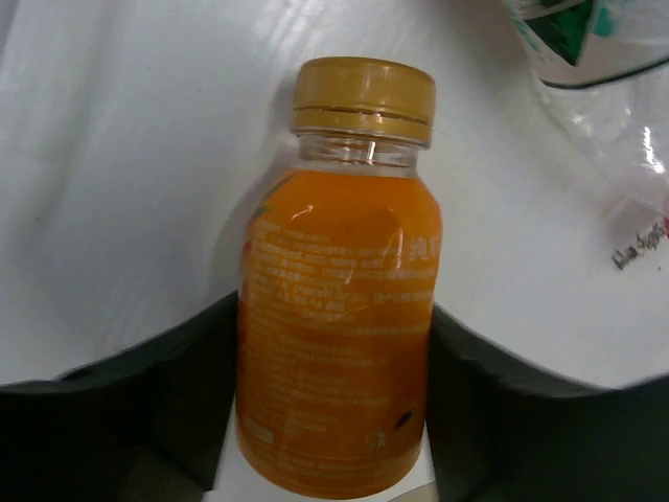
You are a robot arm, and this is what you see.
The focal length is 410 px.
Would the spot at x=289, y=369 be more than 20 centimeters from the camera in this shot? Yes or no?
no
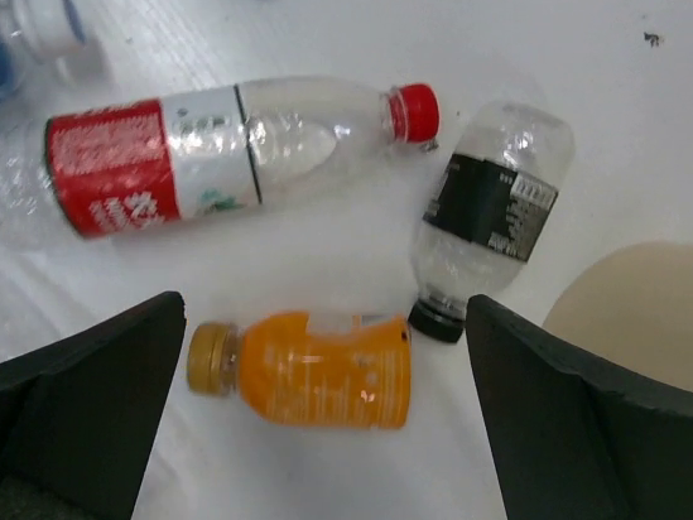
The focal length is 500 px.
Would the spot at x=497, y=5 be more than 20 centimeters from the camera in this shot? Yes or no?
yes
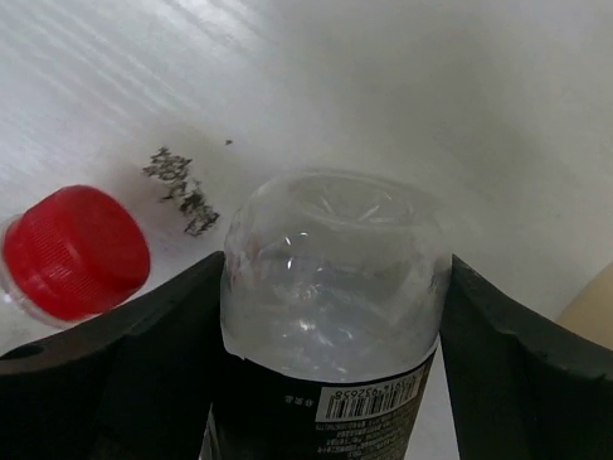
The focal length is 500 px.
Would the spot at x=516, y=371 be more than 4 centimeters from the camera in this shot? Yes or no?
yes
